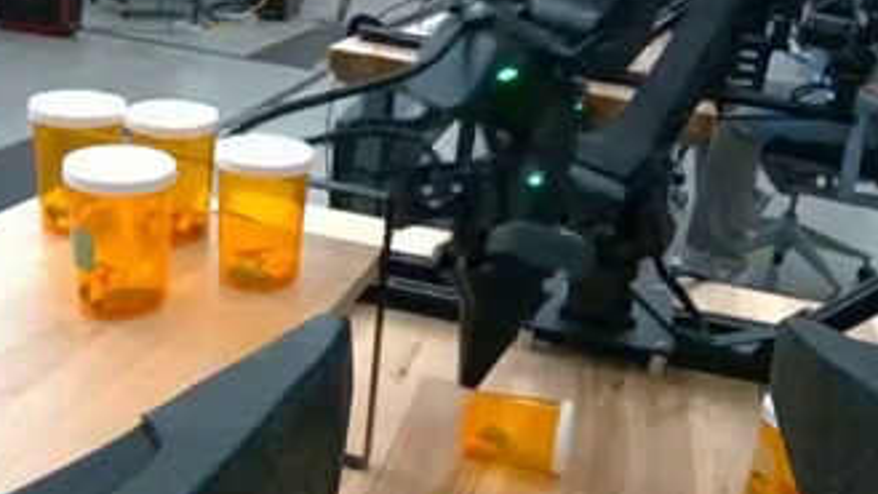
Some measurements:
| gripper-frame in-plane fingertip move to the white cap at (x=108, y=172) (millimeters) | left by 175; down by 52 |
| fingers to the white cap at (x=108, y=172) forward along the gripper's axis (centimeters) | 24.6 |
